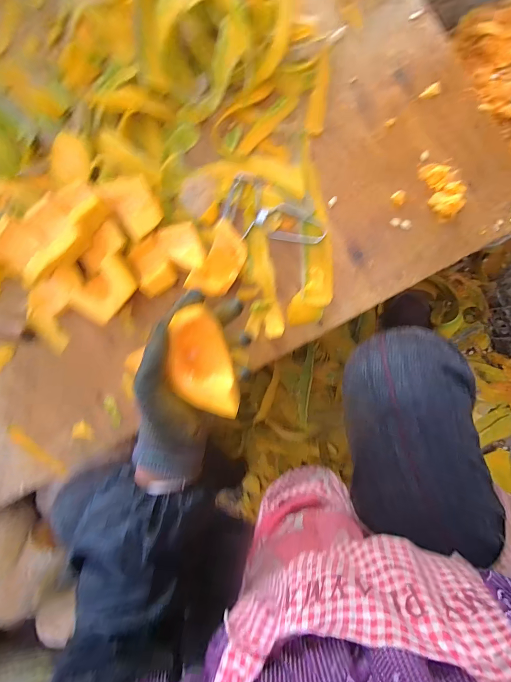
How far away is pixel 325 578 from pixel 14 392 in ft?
1.712

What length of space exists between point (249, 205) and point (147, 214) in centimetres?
14.3

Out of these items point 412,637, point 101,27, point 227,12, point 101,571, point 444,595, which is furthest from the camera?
point 101,27

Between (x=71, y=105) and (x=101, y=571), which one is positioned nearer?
(x=101, y=571)

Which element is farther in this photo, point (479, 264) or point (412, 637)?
point (479, 264)

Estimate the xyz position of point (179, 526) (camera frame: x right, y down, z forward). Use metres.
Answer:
(-0.073, 0.177, 0.300)

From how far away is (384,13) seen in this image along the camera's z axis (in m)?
0.429

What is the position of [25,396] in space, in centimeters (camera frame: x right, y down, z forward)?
(-36.9, 8.8, 50.4)

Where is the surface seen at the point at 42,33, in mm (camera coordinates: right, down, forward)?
(-323, -467, 478)

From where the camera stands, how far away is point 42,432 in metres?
0.503

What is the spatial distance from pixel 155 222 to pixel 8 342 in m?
0.302

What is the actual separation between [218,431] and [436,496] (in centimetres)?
51.5

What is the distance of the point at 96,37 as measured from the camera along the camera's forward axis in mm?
457

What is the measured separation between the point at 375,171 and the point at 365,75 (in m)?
0.133

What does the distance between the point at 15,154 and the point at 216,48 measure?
0.338m

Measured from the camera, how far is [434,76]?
419 millimetres

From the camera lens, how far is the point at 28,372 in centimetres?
50.1

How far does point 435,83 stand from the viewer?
41.8 cm

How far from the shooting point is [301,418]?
634 mm

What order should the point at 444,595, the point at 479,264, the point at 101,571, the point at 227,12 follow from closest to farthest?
1. the point at 444,595
2. the point at 101,571
3. the point at 227,12
4. the point at 479,264

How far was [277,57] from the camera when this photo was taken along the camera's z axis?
1.399ft

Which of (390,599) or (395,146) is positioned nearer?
(390,599)

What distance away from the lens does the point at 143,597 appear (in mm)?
280
